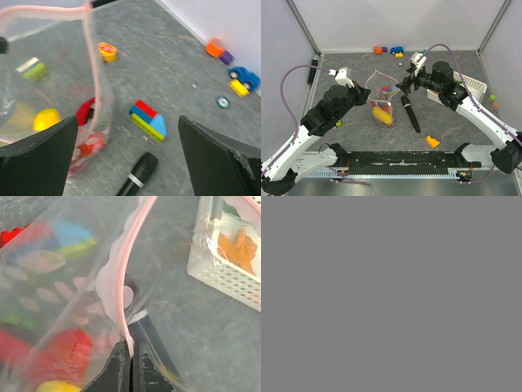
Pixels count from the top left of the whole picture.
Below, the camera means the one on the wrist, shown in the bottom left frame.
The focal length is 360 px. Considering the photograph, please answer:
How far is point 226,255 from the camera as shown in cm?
61.6

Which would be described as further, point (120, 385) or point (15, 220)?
point (15, 220)

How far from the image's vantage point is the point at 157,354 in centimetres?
47.8

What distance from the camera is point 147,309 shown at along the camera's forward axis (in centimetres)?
52.5

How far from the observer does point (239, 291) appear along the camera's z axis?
23.09 inches

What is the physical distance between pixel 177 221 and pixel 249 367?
0.886 ft

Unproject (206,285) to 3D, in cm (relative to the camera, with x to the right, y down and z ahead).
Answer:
(12.6, -1.3, 59.5)

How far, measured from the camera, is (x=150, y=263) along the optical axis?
555mm

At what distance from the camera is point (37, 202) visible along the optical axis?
497 mm

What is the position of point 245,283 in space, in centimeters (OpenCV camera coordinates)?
(18.1, -1.5, 56.2)

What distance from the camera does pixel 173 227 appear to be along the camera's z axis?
0.60 meters

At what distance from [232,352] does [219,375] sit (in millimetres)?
49

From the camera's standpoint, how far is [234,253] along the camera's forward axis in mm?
625

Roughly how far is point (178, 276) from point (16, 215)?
25.7cm

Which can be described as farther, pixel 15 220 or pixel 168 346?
pixel 168 346

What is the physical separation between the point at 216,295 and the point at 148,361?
499 millimetres

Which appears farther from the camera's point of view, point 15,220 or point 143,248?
point 143,248
